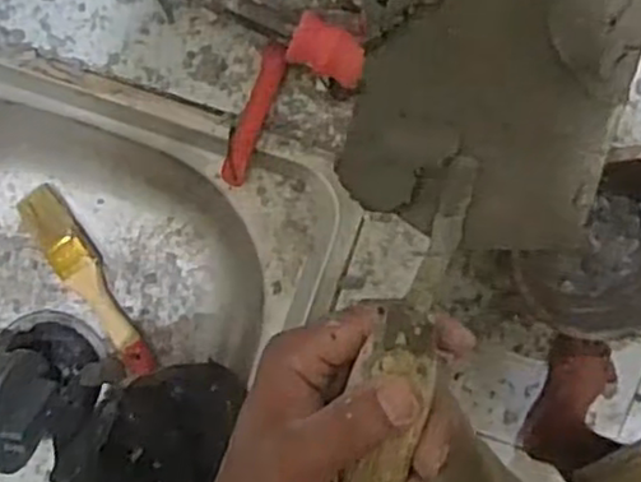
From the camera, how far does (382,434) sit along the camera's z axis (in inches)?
12.65

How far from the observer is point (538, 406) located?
142.2 cm

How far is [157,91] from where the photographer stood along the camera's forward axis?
1.866ft

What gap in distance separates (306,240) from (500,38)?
0.892 feet

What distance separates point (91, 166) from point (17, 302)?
0.138 metres

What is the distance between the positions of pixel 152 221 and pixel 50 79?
0.543 feet

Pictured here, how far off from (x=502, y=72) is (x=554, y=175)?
0.144ft

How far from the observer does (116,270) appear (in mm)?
705

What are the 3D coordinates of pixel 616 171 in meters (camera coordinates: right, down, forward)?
(0.444, -0.105, 1.368)

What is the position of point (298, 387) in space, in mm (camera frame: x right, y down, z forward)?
(-10, 61, 358)

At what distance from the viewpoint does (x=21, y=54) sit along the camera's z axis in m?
0.562

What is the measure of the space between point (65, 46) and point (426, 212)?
0.321m

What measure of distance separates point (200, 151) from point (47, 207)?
0.181 meters

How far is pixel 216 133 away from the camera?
0.563m

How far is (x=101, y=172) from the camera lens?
27.03 inches

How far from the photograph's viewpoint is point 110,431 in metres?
0.565

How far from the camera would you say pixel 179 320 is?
70.3 cm

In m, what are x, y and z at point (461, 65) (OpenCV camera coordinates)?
(0.052, -0.066, 0.334)
